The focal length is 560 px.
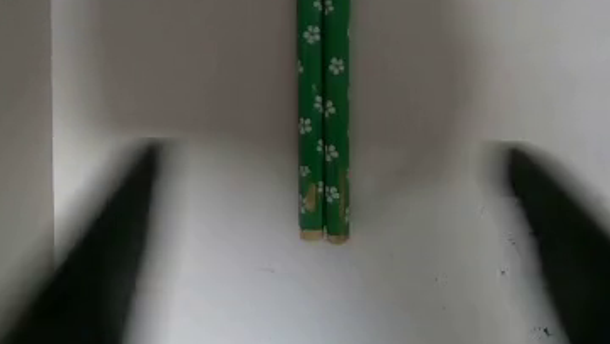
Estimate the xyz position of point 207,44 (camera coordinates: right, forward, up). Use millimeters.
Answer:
(-27, 156, 36)

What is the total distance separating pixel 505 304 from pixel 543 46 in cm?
8.2

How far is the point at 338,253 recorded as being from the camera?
0.177 meters

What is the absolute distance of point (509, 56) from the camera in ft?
0.539

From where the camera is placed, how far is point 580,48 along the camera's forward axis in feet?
0.538

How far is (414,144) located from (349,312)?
5.8cm

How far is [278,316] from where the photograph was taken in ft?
0.594

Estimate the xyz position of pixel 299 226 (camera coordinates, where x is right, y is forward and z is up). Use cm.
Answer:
(-0.2, 17.3, -1.7)

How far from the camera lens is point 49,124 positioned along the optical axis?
0.498 ft

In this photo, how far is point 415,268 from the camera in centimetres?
17.8

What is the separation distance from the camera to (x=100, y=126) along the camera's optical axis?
0.520 feet

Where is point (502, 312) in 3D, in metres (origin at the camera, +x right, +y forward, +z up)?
(0.064, 0.180, -0.046)

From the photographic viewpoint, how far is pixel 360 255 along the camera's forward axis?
0.580ft

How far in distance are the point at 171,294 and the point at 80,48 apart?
0.260ft

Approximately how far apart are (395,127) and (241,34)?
0.175 ft

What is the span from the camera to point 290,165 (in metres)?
0.167

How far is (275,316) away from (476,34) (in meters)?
0.108

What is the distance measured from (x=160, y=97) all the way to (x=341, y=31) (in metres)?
0.055
